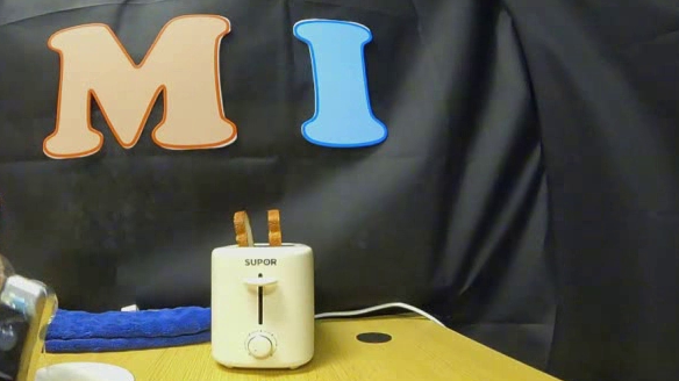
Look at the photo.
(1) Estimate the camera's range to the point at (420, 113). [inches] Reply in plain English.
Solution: Measured from the camera, the point at (420, 113) is 29.0in away.
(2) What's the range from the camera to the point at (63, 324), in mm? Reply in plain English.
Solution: The estimated depth of the point at (63, 324) from the camera is 398mm.
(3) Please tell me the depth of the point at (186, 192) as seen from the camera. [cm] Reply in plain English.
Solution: The point at (186, 192) is at a depth of 66.2cm.
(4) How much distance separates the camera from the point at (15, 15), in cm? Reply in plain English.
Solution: The estimated depth of the point at (15, 15) from the camera is 58.9cm.
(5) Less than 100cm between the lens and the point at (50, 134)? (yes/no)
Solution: Yes.
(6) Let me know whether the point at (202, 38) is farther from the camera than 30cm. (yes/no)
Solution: Yes.
